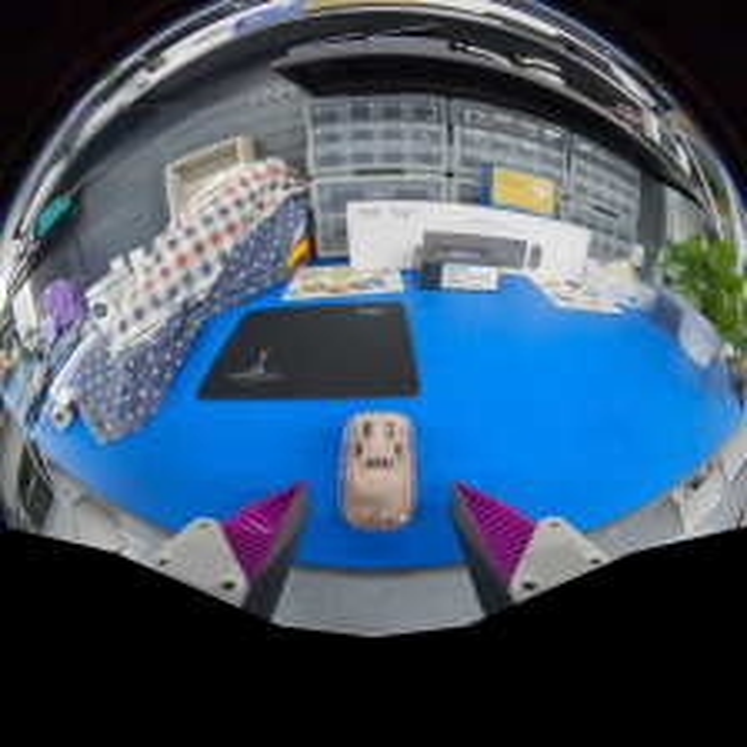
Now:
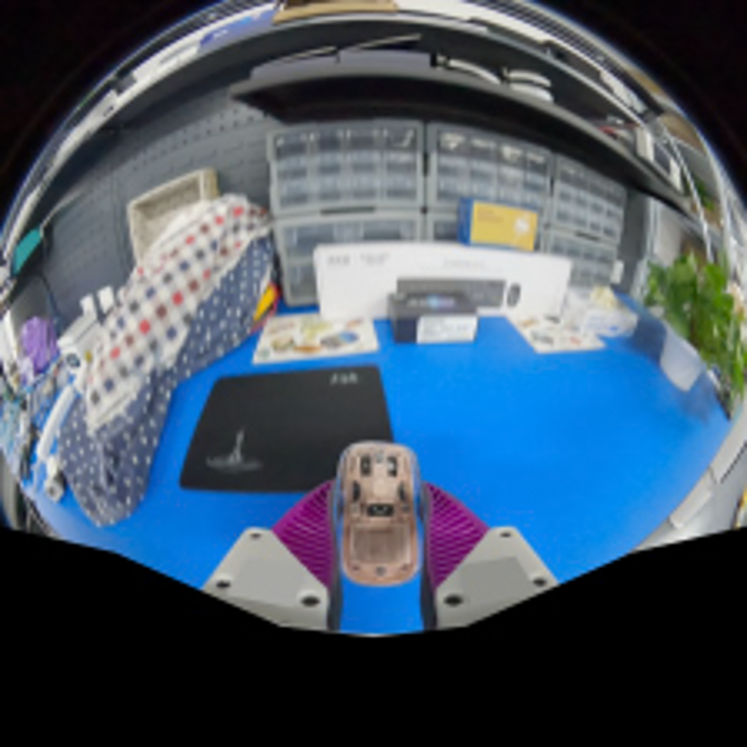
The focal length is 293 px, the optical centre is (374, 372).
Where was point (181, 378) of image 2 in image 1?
[211, 312]
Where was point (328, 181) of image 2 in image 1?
[360, 146]
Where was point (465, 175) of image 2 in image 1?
[486, 145]
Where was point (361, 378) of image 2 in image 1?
[387, 312]
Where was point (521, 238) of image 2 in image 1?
[541, 203]
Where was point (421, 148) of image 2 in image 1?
[446, 120]
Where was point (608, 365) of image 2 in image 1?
[626, 327]
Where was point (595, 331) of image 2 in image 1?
[614, 299]
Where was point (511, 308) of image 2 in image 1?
[533, 270]
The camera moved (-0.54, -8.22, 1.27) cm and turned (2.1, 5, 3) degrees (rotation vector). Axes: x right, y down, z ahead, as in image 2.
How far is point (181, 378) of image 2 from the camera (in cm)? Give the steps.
Same point in image 1: (211, 312)
Lens distortion: too large to triangulate
Depth by eye ≈ 41.9 cm
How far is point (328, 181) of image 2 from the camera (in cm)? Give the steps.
Same point in image 1: (360, 146)
Lens distortion: too large to triangulate
Depth by eye ≈ 45.0 cm
